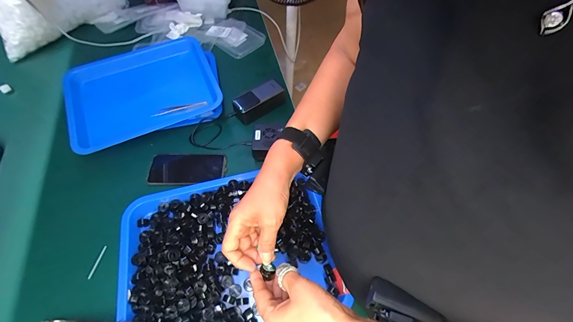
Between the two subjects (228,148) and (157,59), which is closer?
(228,148)

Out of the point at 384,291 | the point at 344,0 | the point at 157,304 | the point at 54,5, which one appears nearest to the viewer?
the point at 384,291

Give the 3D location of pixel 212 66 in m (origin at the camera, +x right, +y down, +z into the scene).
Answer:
(-0.204, -0.259, 0.776)

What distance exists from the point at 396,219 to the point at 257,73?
0.659 meters

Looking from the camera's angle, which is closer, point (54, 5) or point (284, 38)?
point (54, 5)

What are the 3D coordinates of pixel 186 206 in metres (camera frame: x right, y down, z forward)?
(-0.199, 0.090, 0.564)

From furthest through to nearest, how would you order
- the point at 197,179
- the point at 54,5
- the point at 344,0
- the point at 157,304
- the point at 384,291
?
1. the point at 344,0
2. the point at 54,5
3. the point at 197,179
4. the point at 157,304
5. the point at 384,291

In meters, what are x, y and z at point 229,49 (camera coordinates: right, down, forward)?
(-0.167, -0.325, 0.825)

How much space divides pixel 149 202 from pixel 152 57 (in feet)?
1.234

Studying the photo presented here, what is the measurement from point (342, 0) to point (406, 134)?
1659 millimetres

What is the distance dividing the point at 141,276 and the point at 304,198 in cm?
32.8

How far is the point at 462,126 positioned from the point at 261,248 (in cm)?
27.0

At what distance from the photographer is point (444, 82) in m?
0.179

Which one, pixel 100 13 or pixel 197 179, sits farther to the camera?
pixel 100 13

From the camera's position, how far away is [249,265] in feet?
1.177

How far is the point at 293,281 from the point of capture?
0.306m

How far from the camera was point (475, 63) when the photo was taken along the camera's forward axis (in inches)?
6.63

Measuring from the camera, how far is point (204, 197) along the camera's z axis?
57.0 cm

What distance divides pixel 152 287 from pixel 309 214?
11.89 inches

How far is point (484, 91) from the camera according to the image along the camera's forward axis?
16.6 cm

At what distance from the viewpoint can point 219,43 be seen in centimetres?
83.2

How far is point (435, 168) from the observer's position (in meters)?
0.189

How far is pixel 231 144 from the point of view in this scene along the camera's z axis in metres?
0.654
